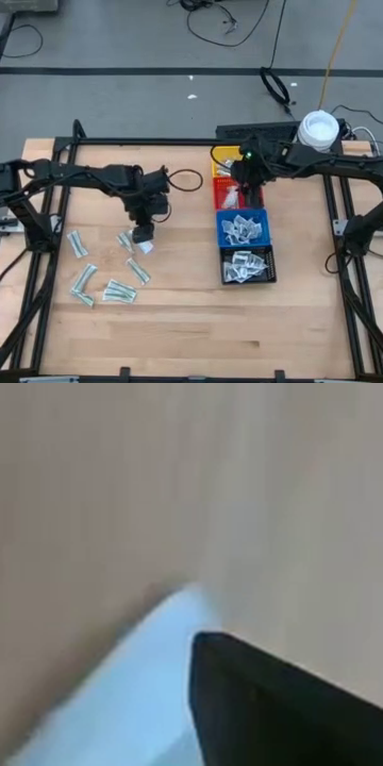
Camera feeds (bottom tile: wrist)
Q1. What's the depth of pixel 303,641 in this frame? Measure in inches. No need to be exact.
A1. Around 7 in.

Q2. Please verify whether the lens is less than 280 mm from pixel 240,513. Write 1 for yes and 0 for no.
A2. 1

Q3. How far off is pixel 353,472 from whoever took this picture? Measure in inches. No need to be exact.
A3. Roughly 7 in from the viewpoint.

